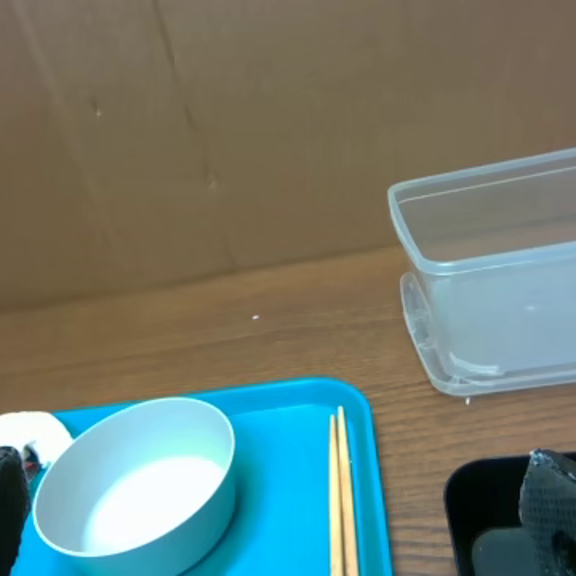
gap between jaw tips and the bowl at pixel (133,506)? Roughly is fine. 28 centimetres.
